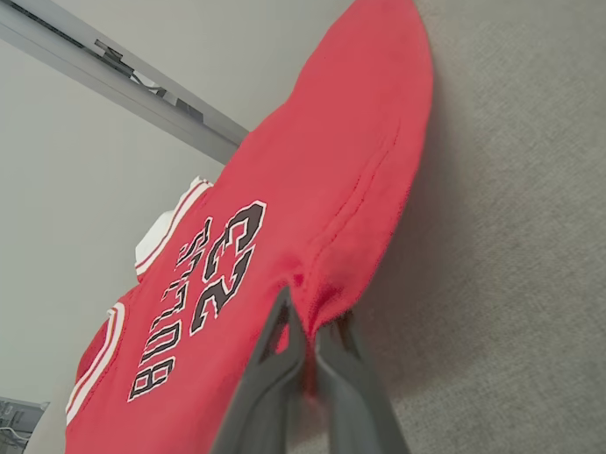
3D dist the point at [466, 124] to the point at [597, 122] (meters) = 0.053
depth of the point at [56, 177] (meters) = 0.648
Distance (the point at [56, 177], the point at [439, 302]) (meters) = 0.654
